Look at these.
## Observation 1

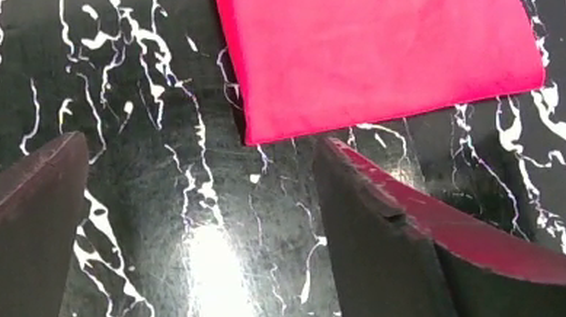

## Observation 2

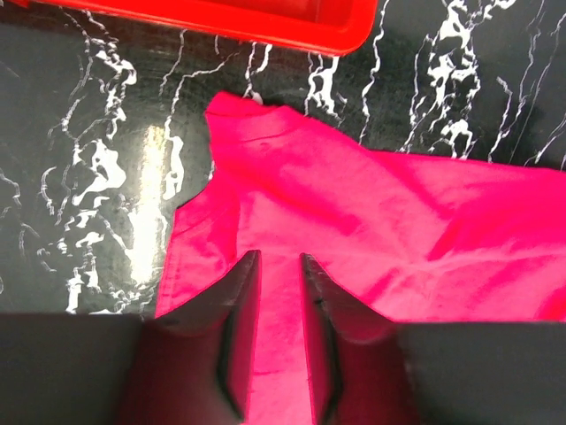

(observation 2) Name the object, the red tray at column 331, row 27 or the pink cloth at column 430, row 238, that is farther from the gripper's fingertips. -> pink cloth
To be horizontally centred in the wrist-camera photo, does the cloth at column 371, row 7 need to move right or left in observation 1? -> left
